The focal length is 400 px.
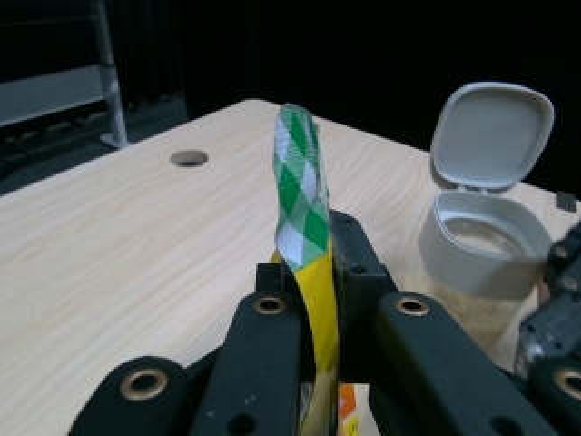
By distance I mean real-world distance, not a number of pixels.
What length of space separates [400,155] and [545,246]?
1.090 feet

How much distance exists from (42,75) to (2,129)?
37.0 centimetres

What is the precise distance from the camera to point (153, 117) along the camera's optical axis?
218.9 cm

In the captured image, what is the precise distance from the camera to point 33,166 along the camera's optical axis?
1698 millimetres

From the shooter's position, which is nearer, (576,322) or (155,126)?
(576,322)

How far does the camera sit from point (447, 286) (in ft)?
0.871

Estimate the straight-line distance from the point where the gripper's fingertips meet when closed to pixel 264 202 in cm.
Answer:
33.6

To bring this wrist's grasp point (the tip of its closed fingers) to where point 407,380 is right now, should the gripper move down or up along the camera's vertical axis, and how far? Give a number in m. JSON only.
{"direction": "down", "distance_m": 0.017}

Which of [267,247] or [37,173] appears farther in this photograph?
[37,173]

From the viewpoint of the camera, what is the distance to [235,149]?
0.545m

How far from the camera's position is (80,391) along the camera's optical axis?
250 mm

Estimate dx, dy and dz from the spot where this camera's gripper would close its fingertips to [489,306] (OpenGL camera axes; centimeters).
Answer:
(12.4, -5.1, -14.8)

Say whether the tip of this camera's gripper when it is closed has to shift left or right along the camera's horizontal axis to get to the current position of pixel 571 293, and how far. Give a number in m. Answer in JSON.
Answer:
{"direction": "right", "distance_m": 0.120}

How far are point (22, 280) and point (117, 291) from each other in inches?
3.16

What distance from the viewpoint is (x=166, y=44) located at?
2262mm

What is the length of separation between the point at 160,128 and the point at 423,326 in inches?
86.42

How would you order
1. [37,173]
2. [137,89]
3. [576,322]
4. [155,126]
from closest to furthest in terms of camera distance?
1. [576,322]
2. [37,173]
3. [155,126]
4. [137,89]

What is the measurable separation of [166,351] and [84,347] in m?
0.058

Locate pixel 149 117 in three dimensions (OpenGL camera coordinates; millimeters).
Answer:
(-789, 565, -2185)

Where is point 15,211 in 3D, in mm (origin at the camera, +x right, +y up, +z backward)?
(-280, 7, -392)

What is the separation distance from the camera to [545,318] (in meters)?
0.175

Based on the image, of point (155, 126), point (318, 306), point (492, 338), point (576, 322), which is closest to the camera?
point (318, 306)

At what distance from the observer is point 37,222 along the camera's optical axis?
0.381 m

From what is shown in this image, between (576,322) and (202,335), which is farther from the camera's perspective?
(202,335)

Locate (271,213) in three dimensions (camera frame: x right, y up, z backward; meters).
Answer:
(-0.021, 0.005, -0.431)

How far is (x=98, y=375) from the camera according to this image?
26.1cm

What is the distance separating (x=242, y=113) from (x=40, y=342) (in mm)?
468
